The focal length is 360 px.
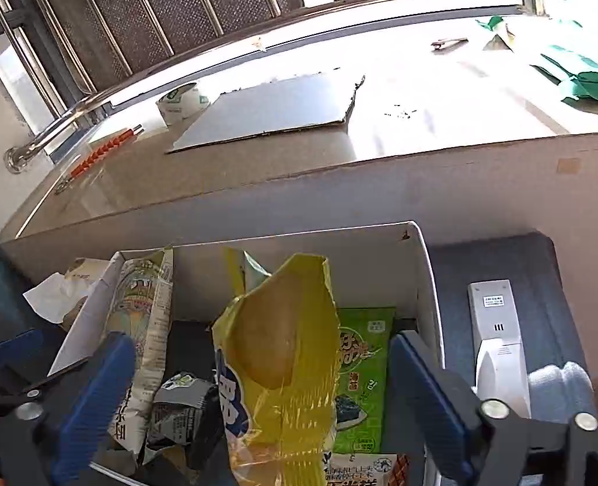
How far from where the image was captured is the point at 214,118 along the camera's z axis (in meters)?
0.536

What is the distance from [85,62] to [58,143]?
0.236m

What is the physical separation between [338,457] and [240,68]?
31.22 inches

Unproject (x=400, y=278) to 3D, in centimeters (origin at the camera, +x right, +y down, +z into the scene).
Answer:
(8.4, 2.9, 28.6)

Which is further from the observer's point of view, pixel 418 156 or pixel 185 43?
pixel 185 43

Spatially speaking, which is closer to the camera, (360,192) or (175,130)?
(360,192)

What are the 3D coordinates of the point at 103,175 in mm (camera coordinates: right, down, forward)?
(-327, -114, 535)

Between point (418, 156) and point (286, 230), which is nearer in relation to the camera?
point (418, 156)

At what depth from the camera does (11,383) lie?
0.557 m

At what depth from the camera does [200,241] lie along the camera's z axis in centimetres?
41.5

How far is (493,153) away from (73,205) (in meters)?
0.578

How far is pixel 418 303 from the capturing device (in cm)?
29.1

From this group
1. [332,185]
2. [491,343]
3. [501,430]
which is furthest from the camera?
[332,185]

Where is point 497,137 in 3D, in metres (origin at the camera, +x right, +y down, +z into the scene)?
(0.192, -0.098, 0.295)

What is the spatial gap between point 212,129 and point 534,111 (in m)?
0.432

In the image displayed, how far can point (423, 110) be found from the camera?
36.7 cm

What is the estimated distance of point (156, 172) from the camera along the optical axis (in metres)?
0.462

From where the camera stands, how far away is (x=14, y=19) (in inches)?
22.66

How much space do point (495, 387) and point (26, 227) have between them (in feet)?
2.341

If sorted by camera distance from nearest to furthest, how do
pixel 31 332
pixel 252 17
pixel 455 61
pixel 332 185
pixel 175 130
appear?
1. pixel 31 332
2. pixel 332 185
3. pixel 455 61
4. pixel 175 130
5. pixel 252 17

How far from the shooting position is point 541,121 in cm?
29.2

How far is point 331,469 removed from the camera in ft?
0.748

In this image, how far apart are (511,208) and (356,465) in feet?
0.950
